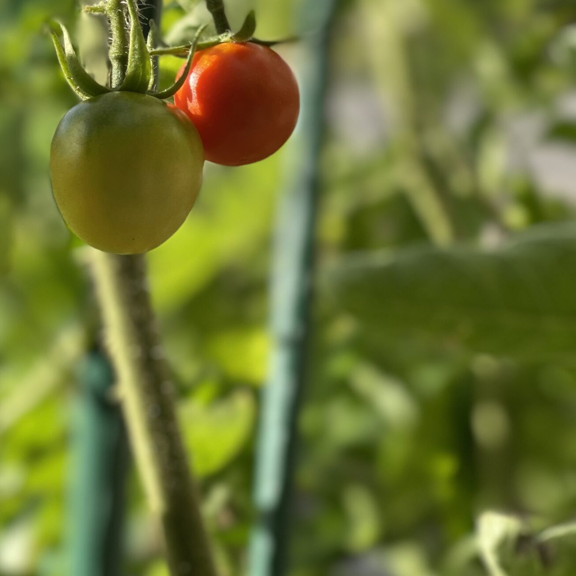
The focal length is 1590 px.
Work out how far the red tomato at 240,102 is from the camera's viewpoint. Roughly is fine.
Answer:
11 in
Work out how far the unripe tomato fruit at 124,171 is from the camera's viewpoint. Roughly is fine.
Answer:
9 in
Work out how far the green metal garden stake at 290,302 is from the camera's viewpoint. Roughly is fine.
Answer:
24 in
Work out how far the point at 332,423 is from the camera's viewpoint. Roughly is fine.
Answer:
28 in
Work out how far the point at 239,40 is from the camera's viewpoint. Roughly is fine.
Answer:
11 in
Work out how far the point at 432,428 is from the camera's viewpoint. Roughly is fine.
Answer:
26 in
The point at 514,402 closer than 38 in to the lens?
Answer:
Yes
